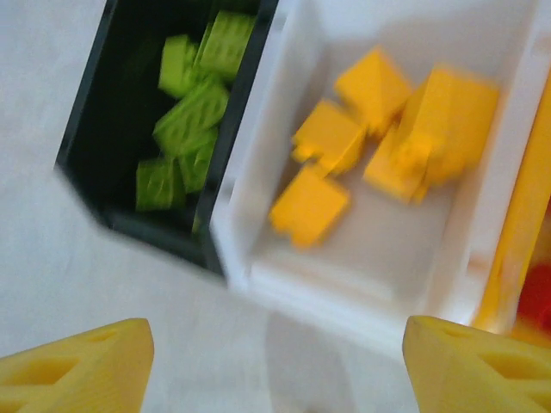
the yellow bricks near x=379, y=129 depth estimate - 7.5 inches.
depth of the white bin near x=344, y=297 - 7.0 inches.
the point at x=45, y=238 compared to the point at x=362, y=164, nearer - The point at x=362, y=164.
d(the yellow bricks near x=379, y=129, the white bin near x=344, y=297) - 3.7 inches.
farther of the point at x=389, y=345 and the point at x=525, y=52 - The point at x=389, y=345.
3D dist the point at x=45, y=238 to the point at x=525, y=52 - 14.9 inches.
